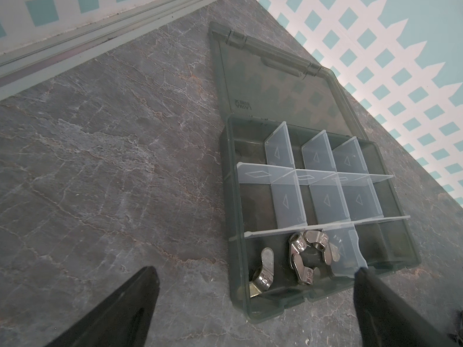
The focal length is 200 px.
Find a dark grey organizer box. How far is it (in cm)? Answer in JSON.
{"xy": [272, 86], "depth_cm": 36.6}
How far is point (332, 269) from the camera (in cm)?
27.2
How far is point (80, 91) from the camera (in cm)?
21.3
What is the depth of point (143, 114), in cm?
23.6
